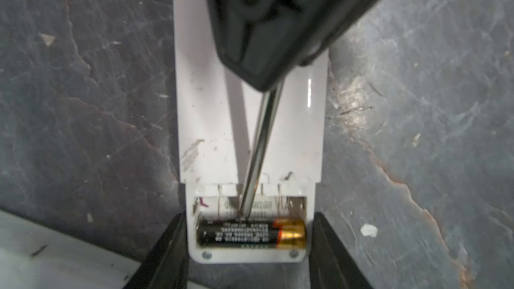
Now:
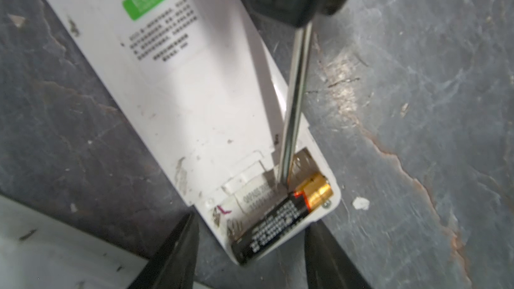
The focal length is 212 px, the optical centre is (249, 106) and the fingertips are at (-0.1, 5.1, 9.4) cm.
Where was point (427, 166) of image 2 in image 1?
[438, 198]
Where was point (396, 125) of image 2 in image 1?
[408, 155]
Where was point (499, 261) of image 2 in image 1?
out of view
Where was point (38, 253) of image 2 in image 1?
[49, 268]
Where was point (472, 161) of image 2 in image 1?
[485, 194]
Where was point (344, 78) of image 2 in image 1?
[357, 106]
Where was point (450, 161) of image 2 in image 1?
[461, 194]
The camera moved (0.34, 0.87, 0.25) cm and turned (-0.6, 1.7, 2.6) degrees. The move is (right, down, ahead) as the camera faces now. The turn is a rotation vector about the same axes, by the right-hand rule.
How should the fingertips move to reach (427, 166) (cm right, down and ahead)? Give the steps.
In image 1: (438, 198)
Lens distortion: small, but non-square pixels can throw off triangulation
Depth ≈ 10.1 cm
Right of the camera ≈ 8.5 cm
Down from the camera ≈ 2.7 cm
Offset = (right, down, depth) − fingertips = (8.5, 2.7, 10.1) − (-0.1, 5.1, 9.4) = (8.6, -2.4, 0.7) cm
Between the fingers? no
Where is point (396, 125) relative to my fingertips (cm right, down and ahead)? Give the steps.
In image 1: (408, 155)
Lens distortion: small, but non-square pixels can throw off triangulation
Depth ≈ 9.8 cm
Right of the camera = (x − centre x) × depth ÷ focal length = (396 − 249) × 9.8 ÷ 212 = 6.8 cm
Down from the camera = (y − centre y) × depth ÷ focal length = (125 − 106) × 9.8 ÷ 212 = 0.9 cm
Offset = (right, down, depth) − fingertips = (6.8, 0.9, 9.8) − (-0.1, 5.1, 9.4) = (6.9, -4.2, 0.4) cm
Between the fingers? no
